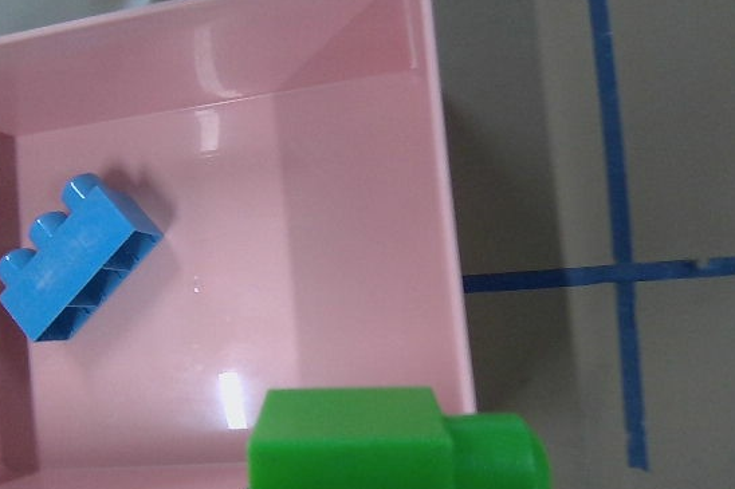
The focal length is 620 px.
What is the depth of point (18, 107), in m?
0.371
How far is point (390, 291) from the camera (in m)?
0.361
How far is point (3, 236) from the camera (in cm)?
41.6
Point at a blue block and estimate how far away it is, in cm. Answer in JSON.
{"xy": [90, 247], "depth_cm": 36.2}
